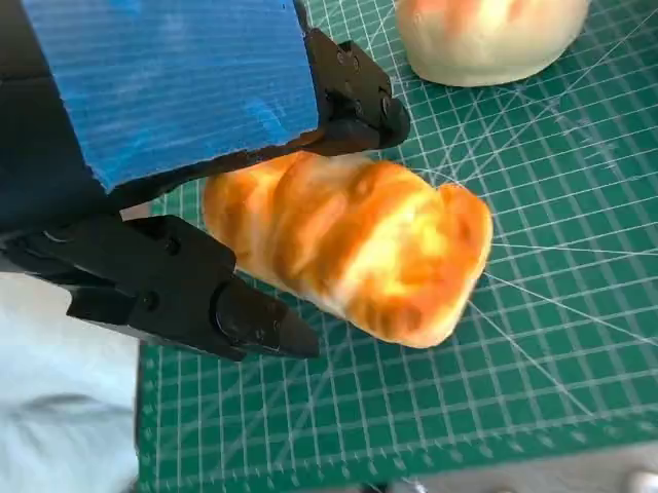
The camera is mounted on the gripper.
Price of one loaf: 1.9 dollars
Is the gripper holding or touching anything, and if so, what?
It isn't clearly holding anything; its jaws are open near the bread

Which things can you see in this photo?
A black gripper with blue tape, a golden loaf of bread, another rounded bread-like item, a green cutting mat and some white material.

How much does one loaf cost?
1.9 dollars

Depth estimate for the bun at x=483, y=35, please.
0.154 meters from the camera.

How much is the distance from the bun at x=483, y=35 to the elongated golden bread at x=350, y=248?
Roughly 0.105 meters.

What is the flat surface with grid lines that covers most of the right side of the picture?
A green cutting mat

